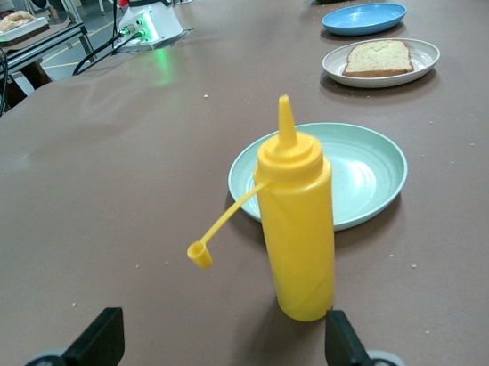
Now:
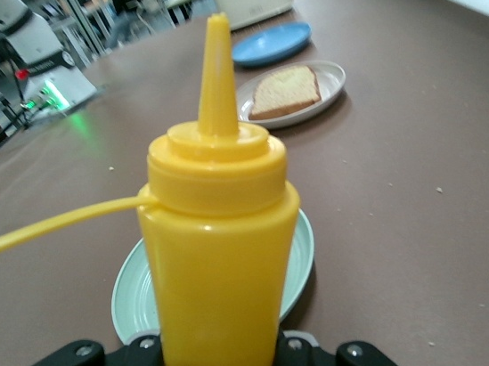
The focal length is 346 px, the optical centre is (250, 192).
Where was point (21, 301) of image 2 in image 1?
[133, 178]
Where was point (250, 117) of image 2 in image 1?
[344, 74]
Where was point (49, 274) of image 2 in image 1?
[156, 163]
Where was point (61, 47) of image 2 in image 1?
out of view
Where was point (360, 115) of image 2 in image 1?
[448, 90]
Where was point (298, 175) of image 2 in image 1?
[387, 128]
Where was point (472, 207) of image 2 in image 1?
out of view
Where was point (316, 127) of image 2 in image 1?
[405, 93]
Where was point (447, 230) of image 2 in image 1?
out of view
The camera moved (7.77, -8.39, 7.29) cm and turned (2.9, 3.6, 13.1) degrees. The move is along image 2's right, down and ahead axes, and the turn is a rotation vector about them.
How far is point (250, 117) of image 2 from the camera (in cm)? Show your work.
In image 1: (344, 74)
Lens distortion: small
Corrected for the turn = (344, 74) rotated by (-2.9, -3.6, -13.1) degrees = (294, 79)
Parallax in x = 294 - 250 = 44 px
Pixels from centre = 294 - 250 = 44 px
Depth = (focal length * move right - pixels from centre * move ahead) / parallax = (346 * 7.77 - 44 * 7.29) / 44 = (2688.42 - 320.76) / 44 = 2367.66 / 44 = 53.8 cm
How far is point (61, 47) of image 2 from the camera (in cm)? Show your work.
In image 1: out of view, so can't triangulate
Depth by eye: about 96.6 cm
